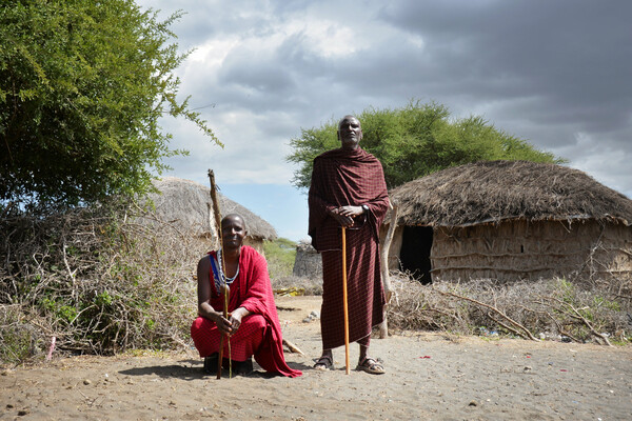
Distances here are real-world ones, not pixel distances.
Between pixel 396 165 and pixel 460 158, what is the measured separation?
2.90 metres

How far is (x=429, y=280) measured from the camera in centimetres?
1510

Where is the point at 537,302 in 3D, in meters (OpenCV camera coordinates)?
(3.25, 1.35, 8.21)

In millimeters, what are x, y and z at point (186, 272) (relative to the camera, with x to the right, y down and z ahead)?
(-1524, 728, 6621)

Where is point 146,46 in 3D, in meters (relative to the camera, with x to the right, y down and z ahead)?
(-2.04, -1.97, 6.75)

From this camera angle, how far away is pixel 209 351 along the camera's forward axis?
4.61m

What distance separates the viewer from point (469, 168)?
14.7 m

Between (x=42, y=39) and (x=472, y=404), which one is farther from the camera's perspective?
(x=42, y=39)

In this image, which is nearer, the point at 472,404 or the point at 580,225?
the point at 472,404

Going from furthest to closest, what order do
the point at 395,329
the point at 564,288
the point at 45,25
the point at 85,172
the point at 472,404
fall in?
the point at 564,288 → the point at 395,329 → the point at 85,172 → the point at 45,25 → the point at 472,404

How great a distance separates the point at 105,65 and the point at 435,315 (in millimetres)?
5440

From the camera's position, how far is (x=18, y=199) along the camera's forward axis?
6.67 metres

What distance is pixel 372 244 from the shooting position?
203 inches

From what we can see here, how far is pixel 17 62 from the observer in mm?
5363

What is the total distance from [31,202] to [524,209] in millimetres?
9445

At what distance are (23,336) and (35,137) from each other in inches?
85.5

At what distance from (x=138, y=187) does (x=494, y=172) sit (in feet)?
32.3

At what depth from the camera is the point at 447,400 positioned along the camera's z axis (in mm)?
4137

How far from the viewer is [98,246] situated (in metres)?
6.27

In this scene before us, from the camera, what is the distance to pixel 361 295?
16.6ft

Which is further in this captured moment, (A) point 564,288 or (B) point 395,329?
(A) point 564,288

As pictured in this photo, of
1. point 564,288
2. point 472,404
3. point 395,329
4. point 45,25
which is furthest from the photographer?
point 564,288

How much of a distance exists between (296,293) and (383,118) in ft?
33.4
